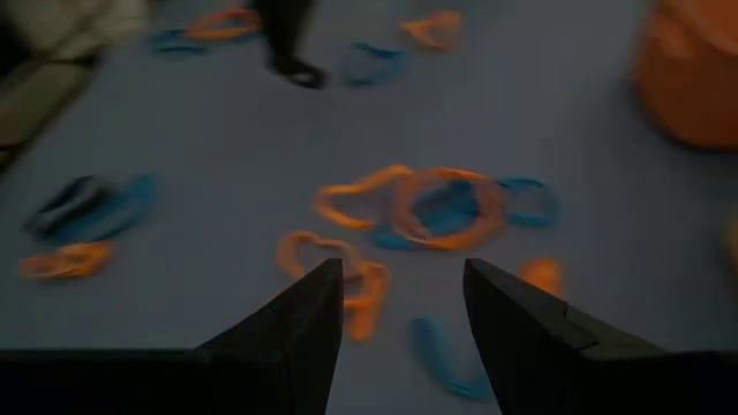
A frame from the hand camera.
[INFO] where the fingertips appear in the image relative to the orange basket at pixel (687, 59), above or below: below
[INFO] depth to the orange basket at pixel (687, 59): 251 mm
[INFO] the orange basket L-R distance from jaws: 203 mm to the right
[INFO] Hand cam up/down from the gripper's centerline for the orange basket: up
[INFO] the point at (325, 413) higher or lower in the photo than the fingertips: lower
